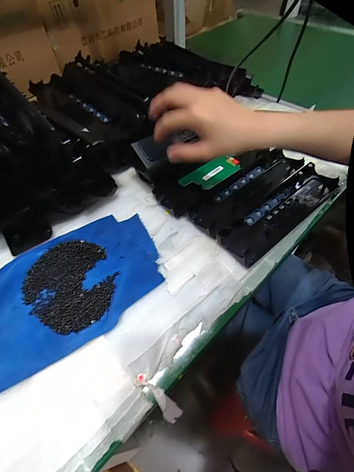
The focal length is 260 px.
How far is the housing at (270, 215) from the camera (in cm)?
41.6
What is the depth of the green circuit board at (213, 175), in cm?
46.9
